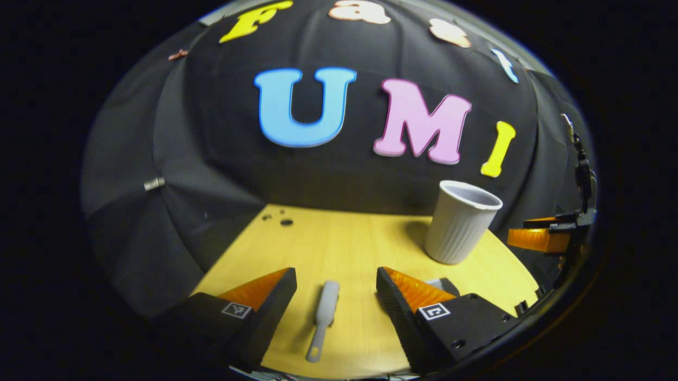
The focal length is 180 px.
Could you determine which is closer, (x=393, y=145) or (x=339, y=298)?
(x=339, y=298)

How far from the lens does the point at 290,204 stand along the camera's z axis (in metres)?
0.612

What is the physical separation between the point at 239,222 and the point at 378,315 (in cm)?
57.6

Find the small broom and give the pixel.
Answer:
[323,319]

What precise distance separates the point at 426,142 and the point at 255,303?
580mm

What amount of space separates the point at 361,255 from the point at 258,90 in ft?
2.108

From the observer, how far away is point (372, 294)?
32.2 cm

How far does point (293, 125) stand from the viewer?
468 millimetres

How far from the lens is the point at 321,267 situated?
15.72 inches

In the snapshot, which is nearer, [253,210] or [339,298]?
[339,298]

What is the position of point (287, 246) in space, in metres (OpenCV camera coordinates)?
(-0.151, 0.185, 0.465)

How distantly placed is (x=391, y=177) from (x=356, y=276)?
0.362 m

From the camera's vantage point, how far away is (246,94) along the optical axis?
0.412 m

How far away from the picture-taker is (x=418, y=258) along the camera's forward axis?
44.2 centimetres

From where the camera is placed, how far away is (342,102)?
432mm

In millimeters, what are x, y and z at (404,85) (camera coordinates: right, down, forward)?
(191, -347, 390)

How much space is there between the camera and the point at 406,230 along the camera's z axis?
1.932 ft

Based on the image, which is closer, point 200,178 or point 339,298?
point 339,298
